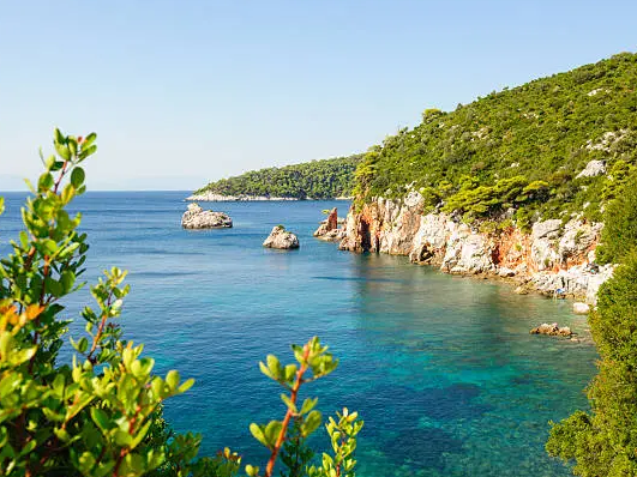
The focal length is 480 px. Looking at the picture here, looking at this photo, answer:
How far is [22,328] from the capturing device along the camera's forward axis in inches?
133

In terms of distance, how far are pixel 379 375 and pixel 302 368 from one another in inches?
1182

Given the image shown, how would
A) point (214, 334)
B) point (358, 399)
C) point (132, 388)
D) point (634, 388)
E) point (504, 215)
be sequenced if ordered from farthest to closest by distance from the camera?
point (504, 215), point (214, 334), point (358, 399), point (634, 388), point (132, 388)

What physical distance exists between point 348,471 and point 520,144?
74068 millimetres

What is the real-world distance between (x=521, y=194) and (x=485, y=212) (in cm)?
473

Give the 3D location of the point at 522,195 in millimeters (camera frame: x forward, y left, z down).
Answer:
(59936, -25105, -5235)

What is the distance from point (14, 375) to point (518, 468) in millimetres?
22965

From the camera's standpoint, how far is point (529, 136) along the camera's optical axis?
241 feet

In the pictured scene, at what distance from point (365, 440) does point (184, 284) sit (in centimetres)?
4055

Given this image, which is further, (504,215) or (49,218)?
(504,215)

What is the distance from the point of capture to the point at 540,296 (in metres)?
49.6

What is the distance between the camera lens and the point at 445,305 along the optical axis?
48.0m

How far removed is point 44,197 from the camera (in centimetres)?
357

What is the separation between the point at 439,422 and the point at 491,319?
19.5 m

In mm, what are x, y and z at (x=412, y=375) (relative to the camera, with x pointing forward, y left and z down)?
(31522, -6088, 8947)

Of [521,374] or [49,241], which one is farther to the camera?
[521,374]

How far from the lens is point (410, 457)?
72.6 feet

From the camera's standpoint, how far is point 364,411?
26.7 meters

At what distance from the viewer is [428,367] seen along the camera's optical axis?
1293 inches

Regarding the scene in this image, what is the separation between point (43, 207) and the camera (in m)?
3.38

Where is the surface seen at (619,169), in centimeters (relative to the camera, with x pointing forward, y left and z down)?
(4997, -3080, -705)

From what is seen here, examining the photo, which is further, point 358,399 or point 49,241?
point 358,399

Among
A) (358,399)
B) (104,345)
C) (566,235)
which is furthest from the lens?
(566,235)
